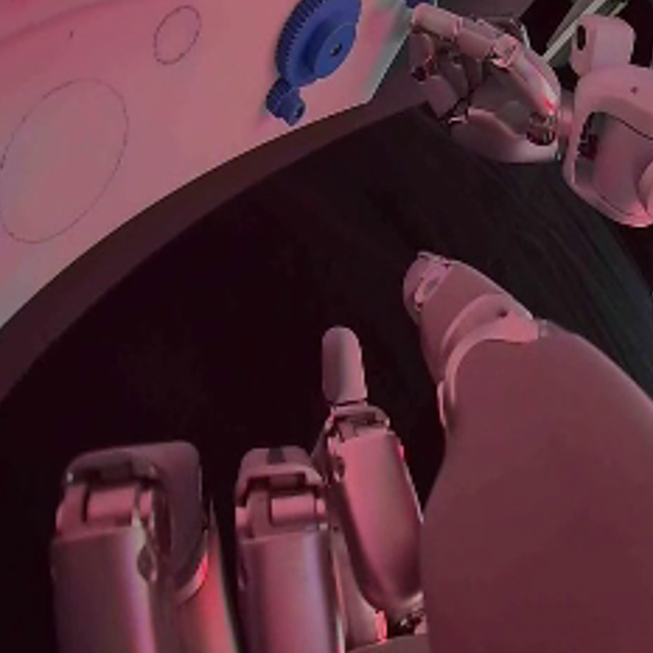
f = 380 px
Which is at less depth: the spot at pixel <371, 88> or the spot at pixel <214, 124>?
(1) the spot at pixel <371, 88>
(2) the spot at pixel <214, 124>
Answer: 2
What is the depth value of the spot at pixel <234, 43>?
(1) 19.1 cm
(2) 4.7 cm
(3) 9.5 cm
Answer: 1
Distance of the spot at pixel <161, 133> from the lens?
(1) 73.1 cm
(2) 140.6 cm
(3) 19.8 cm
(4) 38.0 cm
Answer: 3
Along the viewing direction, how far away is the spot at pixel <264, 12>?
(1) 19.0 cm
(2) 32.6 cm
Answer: 1
